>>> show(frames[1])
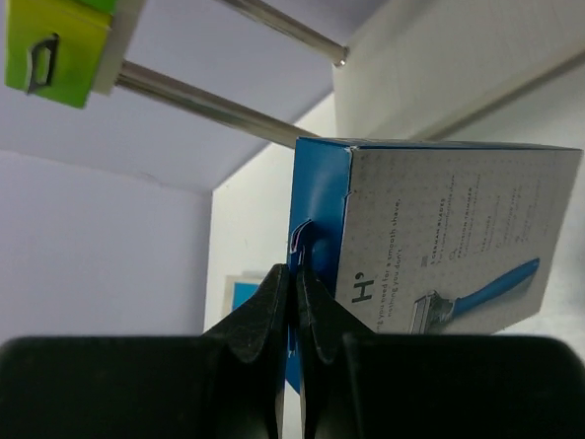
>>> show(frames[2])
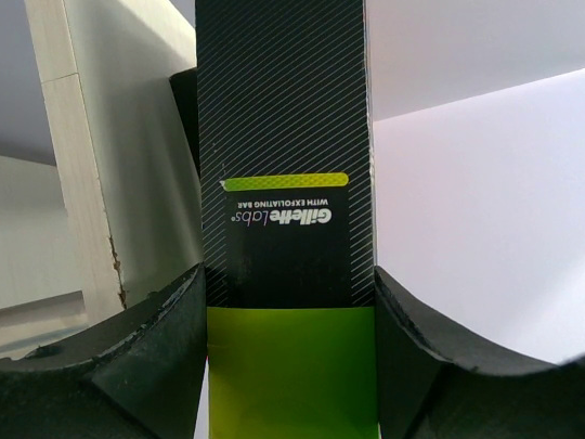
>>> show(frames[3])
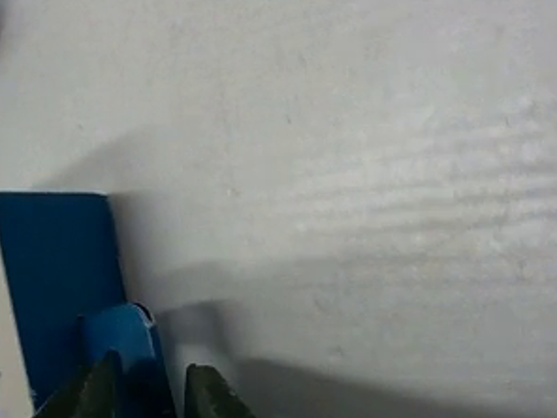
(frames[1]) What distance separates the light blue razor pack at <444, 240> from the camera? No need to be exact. 7 inches, roughly.
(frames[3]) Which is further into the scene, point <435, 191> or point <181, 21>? Looks like point <181, 21>.
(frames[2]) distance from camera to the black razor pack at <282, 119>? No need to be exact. The depth is 5 inches.
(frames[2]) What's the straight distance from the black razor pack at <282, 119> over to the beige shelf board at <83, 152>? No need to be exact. It comes to 3 inches.
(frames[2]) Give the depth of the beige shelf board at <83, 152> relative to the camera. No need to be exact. Depth: 6 inches.
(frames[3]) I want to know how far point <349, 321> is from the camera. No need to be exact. Approximately 6 inches.
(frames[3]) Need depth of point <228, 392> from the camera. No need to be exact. Estimated at 5 inches.
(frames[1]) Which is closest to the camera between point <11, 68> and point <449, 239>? That would be point <449, 239>.
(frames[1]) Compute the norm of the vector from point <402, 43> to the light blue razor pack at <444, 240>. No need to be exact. Straight line: 13 inches.
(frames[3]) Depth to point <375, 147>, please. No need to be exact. It's about 5 inches away.
